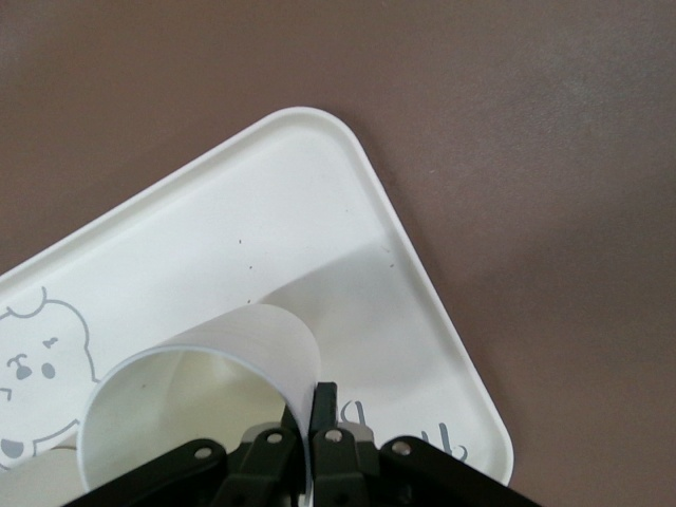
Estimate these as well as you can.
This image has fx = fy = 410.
Estimate depth: pixel (411, 17). Use meters. Answer in a sentence.
=> The depth is 0.199 m.
hey which is further back, pixel (239, 228) or pixel (145, 399)
Answer in a sentence.
=> Pixel (239, 228) is deeper.
Using depth, how far is pixel (166, 296) from pixel (145, 399)? Use meters. Tell me briefly.
=> About 0.085 m apart.
distance camera pixel (166, 296)
Use meters. Tell me briefly.
=> Roughly 0.228 m from the viewpoint.
